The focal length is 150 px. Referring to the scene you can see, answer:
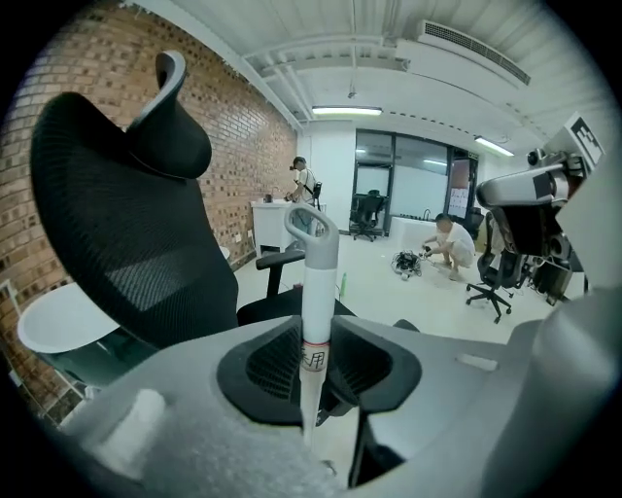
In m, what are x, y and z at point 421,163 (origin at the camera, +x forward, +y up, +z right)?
(2.862, 2.016, 2.668)

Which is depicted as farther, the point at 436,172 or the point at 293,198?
the point at 436,172

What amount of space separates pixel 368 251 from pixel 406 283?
1.055m

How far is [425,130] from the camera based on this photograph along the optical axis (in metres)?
2.384

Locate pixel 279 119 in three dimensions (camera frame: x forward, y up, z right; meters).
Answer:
(2.112, 2.261, -0.602)

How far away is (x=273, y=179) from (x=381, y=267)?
2.225 m

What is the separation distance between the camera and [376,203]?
112.50 inches

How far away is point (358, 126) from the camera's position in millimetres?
2843

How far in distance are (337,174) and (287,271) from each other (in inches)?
101.72

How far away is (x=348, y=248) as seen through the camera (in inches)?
104.76

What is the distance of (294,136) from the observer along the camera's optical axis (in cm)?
288.3

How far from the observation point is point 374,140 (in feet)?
9.561

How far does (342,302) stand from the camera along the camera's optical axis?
4.194 ft

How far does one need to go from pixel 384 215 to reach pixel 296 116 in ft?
10.487

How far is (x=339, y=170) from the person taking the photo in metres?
3.150

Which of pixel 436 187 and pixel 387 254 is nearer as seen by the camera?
pixel 387 254

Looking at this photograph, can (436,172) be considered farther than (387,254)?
Yes
